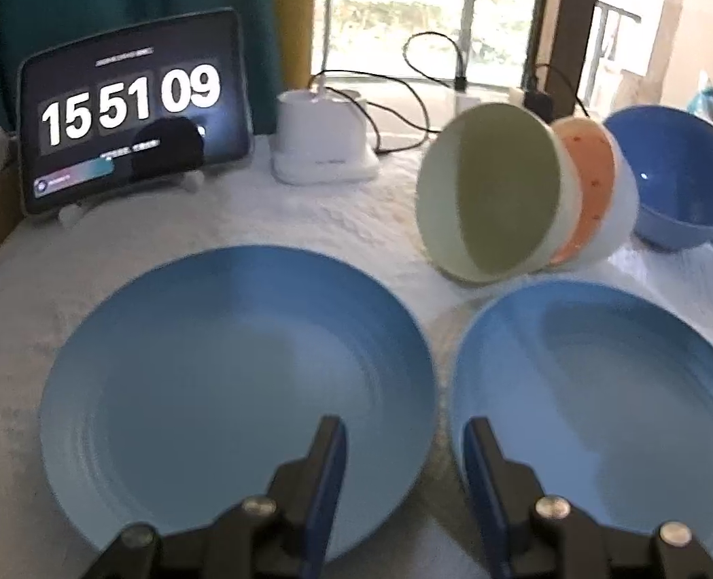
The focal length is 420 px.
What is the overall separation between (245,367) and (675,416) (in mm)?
235

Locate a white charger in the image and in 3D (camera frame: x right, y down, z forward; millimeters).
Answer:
(325,149), at (-32, -137, 393)

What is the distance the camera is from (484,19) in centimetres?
163.4

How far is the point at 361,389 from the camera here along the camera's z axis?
19.6 cm

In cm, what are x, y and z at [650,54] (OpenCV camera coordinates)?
(148.1, -129.8, 152.0)

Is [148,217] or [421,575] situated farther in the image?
[148,217]

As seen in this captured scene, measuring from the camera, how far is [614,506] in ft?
0.459

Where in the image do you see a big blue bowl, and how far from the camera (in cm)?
(688, 186), 32.2 cm

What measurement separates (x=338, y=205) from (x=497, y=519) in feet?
0.990

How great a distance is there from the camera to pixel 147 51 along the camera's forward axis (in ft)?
1.088

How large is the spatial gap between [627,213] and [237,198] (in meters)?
0.307

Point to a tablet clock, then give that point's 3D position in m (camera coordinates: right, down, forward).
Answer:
(131, 111), at (-0.223, -0.176, 0.339)

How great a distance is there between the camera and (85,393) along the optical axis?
173 mm

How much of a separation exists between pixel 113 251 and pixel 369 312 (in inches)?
8.52

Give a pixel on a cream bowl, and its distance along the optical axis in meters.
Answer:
[493, 213], 0.283 meters

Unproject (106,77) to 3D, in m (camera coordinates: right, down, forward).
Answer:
(-0.253, -0.214, 0.321)

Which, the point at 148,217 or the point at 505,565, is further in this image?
the point at 148,217

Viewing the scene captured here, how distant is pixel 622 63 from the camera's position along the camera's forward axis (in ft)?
5.625

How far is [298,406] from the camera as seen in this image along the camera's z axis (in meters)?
0.189

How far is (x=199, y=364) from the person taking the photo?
20.5cm

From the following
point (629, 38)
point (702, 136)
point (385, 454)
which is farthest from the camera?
point (629, 38)
